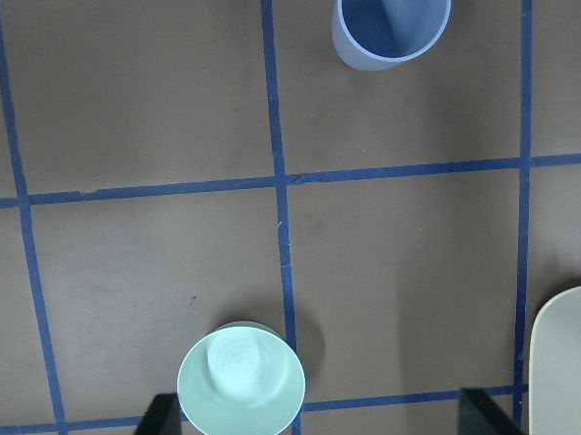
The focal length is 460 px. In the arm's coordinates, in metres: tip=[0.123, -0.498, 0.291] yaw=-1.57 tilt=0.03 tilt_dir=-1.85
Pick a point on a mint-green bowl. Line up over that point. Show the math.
Mint-green bowl: at (242, 385)
Where the gripper would land: (287, 260)
Offset right in the picture ≈ -0.049 m
Offset up in the picture ≈ -0.130 m
Picture right, in the arm's axes = (cos(yaw), sin(yaw)) = (cos(-1.57), sin(-1.57)) = (0.001, -1.000)
Picture up, in the arm's axes = (-sin(yaw), cos(yaw)) = (1.000, 0.001)
Move = offset right × picture right + offset up × picture up = -0.049 × (0.001, -1.000) + (-0.130) × (1.000, 0.001) = (-0.130, 0.049) m
Target = tip + move = (0.123, -0.498) + (-0.130, 0.049) = (-0.007, -0.449) m
Distance to move = √((-0.130)² + 0.049²) = 0.139 m
Lined up before moving (within 0.02 m)? 0.139 ≥ 0.02, so no
